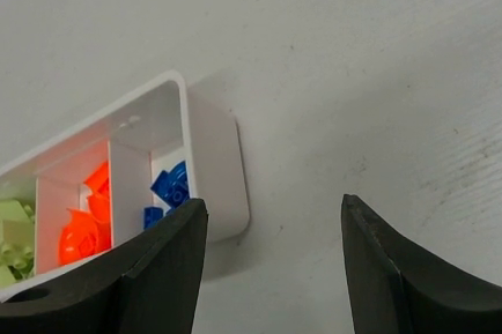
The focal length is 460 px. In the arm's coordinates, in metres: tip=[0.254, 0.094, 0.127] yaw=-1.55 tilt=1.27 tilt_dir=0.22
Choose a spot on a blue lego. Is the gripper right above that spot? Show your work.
Blue lego: pixel (169, 185)
Spot straight below the gripper: (396, 241)
Gap right in the picture ≈ -0.136 m
Gap up in the picture ≈ 0.044 m
Picture right, in the arm's axes = (cos(yaw), sin(yaw)) = (cos(-1.55), sin(-1.55)) = (0.021, -1.000)
Picture up, in the arm's axes = (-sin(yaw), cos(yaw)) = (1.000, 0.021)
Move = gap right × picture right + gap up × picture up = -0.136 × (0.021, -1.000) + 0.044 × (1.000, 0.021) = (0.041, 0.137) m
New position = tip + move = (0.254, 0.094) + (0.041, 0.137) = (0.295, 0.231) m
Distance to move = √(0.041² + 0.137²) = 0.143 m
Lined up (within 0.02 m)? 0.143 ≥ 0.02, so no
